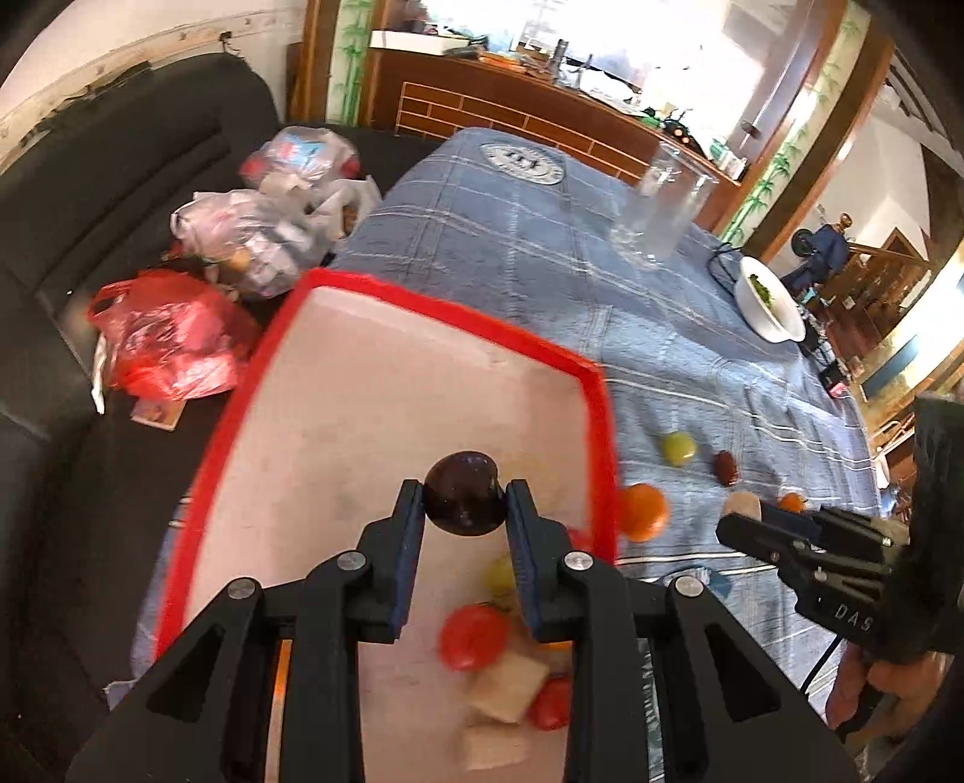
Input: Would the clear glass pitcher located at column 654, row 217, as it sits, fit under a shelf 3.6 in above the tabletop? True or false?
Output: false
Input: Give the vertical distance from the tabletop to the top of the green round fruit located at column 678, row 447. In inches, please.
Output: around 0.7 in
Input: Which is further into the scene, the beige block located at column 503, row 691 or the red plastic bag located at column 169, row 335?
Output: the red plastic bag
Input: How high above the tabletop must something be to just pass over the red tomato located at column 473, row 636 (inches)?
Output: around 1.2 in
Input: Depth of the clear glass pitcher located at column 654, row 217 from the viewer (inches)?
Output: around 13.5 in
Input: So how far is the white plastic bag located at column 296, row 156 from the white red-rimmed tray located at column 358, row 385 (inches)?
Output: around 29.0 in
